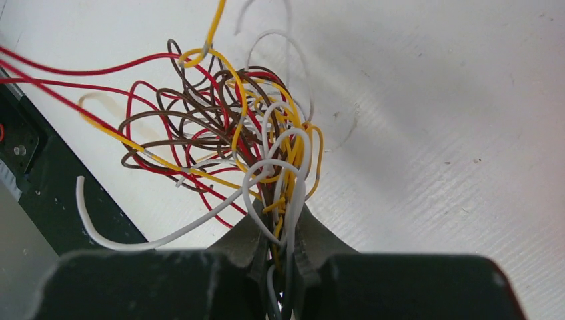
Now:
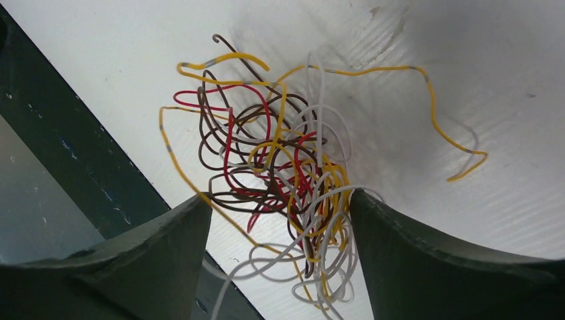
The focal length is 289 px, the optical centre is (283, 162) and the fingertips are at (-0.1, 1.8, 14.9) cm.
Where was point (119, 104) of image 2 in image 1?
[140, 192]
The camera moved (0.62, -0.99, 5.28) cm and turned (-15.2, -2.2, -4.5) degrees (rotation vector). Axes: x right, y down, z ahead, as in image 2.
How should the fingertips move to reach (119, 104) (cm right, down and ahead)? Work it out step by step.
In image 1: (140, 192)
Lens distortion: small
Without the rotation = (140, 192) rotated by (15.2, 2.2, 4.5) degrees = (153, 104)
Shift in x = 153 - 119 = 34 px
Pixels from centre = 153 - 283 = -130 px
Depth = (focal length · move right - pixels from centre · move ahead) / shift = (289 · 0.62 - (-130) · 5.28) / 34 = (179.18 - (-686.4)) / 34 = 865.58 / 34 = 25.5 cm
Right of the camera = (x - centre x) · depth / focal length = (119 - 283) · 25.5 / 289 = -14.5 cm
Down from the camera = (y - centre y) · depth / focal length = (104 - 162) · 25.5 / 289 = -5.1 cm
Offset = (right, down, depth) - fingertips = (-14.5, -5.1, 25.5) - (-0.1, 1.8, 14.9) = (-14.4, -6.9, 10.6) cm
Is that point where the fingertips would close? no
